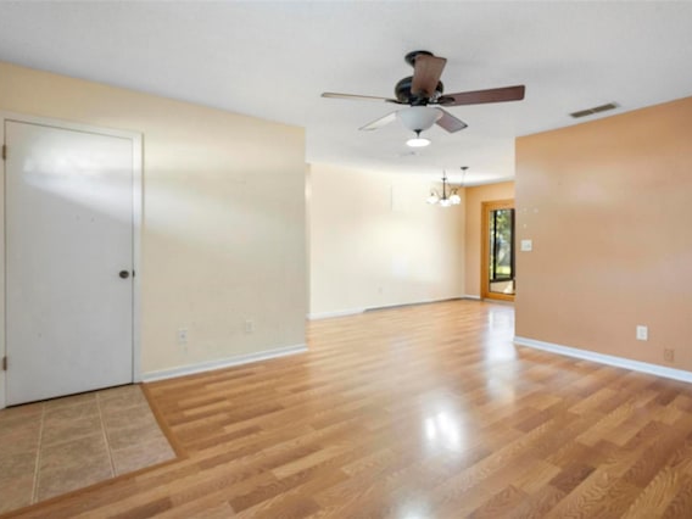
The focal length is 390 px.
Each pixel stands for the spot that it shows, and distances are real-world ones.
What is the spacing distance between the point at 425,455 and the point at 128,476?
1.61 m

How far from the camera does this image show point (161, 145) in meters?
3.59

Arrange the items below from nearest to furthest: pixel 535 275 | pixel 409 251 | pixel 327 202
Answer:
pixel 535 275, pixel 327 202, pixel 409 251

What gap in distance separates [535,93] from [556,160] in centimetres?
129

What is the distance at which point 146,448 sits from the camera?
7.85ft

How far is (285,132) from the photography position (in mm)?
4295

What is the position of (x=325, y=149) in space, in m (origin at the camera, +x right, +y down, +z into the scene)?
(-0.27, -1.51, 5.34)

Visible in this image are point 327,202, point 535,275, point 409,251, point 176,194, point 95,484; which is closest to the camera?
point 95,484

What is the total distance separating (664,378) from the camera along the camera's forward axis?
3.44 m

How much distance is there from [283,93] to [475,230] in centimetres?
627

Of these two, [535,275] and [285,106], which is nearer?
[285,106]

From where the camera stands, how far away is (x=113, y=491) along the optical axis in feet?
6.51

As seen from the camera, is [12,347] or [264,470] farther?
[12,347]

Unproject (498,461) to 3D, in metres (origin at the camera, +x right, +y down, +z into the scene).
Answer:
(0.86, 1.13, 2.14)

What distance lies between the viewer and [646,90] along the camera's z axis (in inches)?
127

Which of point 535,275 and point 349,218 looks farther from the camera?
point 349,218

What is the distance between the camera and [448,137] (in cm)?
459

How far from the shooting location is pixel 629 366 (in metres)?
3.73

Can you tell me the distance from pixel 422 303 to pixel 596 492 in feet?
20.2

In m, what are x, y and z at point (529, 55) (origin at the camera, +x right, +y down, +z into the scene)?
(1.28, -1.42, 2.67)

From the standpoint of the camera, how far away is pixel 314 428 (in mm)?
2594

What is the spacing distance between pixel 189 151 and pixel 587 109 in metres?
3.83

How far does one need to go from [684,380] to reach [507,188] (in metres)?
5.26
